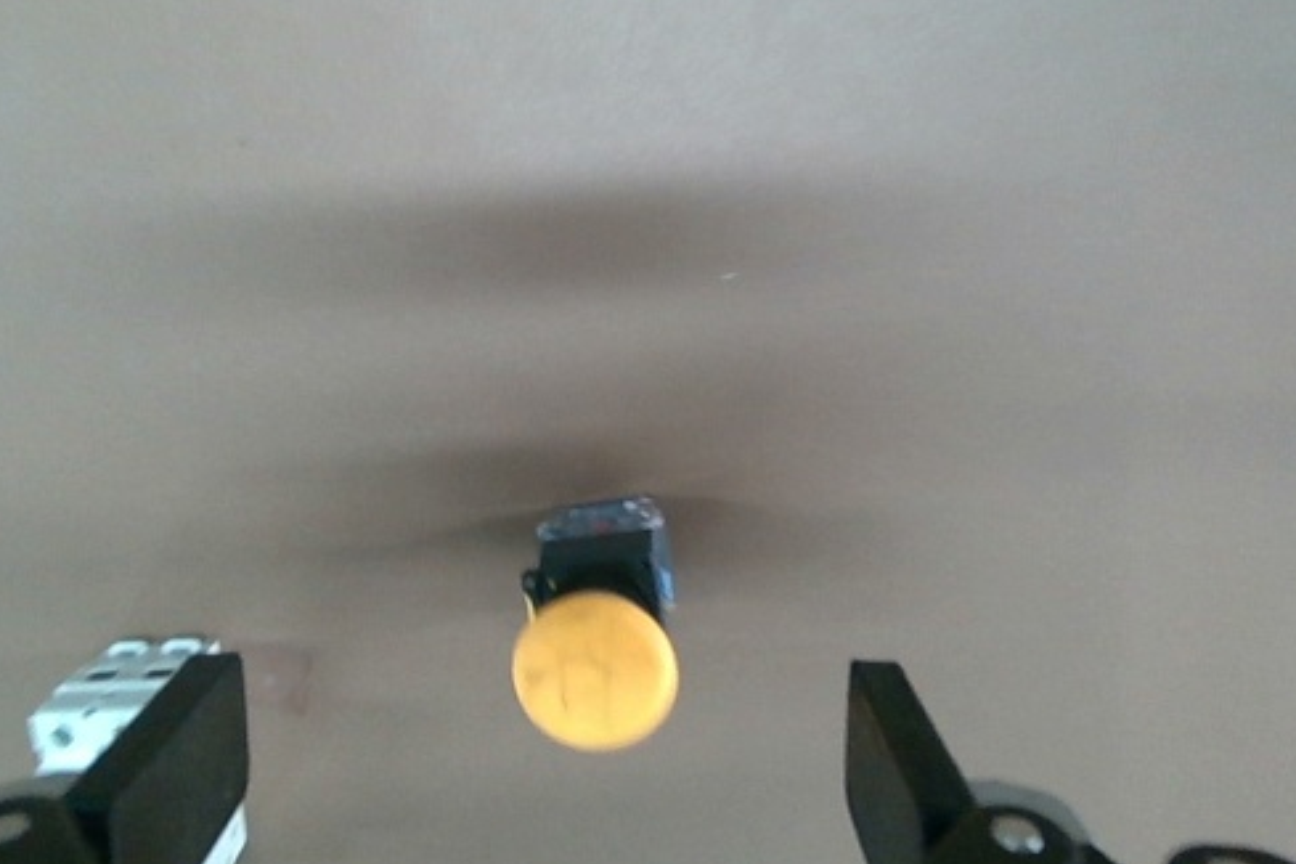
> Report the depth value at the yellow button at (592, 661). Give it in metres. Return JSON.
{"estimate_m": 0.243}
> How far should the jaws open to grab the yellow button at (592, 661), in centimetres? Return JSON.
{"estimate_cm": 3.9}
